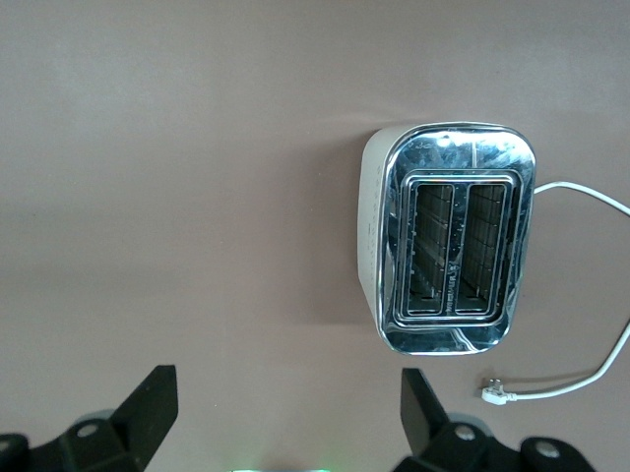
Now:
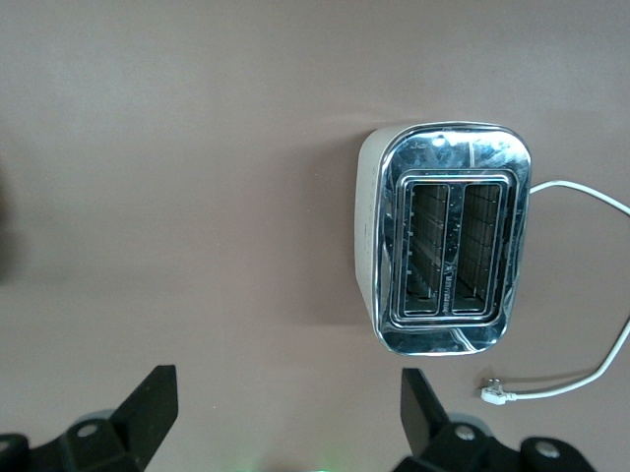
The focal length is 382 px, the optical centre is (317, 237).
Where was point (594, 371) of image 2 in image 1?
[594, 372]
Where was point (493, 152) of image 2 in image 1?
[498, 153]
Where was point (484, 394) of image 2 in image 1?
[485, 394]
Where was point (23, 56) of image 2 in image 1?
[27, 53]
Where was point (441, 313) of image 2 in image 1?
[444, 312]
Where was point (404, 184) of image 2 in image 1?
[408, 184]
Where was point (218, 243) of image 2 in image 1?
[220, 241]
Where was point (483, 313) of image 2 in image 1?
[486, 313]
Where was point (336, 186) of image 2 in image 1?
[339, 185]
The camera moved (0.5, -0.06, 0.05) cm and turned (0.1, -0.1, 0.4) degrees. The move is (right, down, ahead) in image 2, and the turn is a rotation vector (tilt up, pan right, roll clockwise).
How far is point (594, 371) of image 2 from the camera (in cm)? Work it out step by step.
Same point in image 1: (594, 372)
Lens distortion: small
Without the rotation = (594, 372) rotated by (-0.1, 0.1, -0.4) degrees = (596, 371)
Disparity in x = 596 - 594 = 2 px, too small to triangulate
Depth ≈ 64.2 cm
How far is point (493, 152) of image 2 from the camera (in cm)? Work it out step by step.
Same point in image 1: (498, 153)
Lens distortion: small
Without the rotation = (498, 153) rotated by (-0.1, 0.1, -0.4) degrees = (498, 152)
Disparity in x = 498 - 493 = 5 px, too small to triangulate
Depth ≈ 35.8 cm
